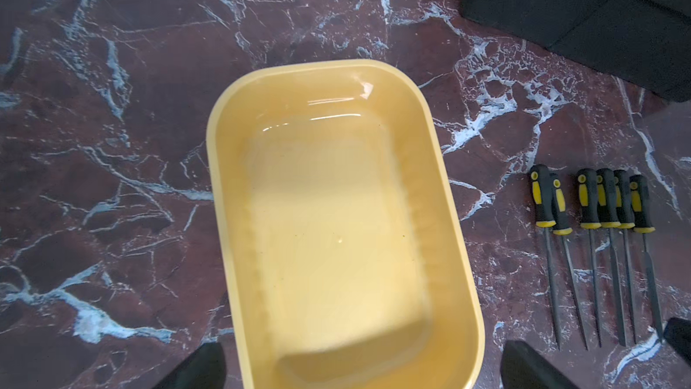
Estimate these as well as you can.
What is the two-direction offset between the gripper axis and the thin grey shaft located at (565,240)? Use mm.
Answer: 219 right; 103 down
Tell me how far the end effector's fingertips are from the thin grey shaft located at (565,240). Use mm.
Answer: 311
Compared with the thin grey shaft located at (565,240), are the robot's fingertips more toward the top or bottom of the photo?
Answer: bottom
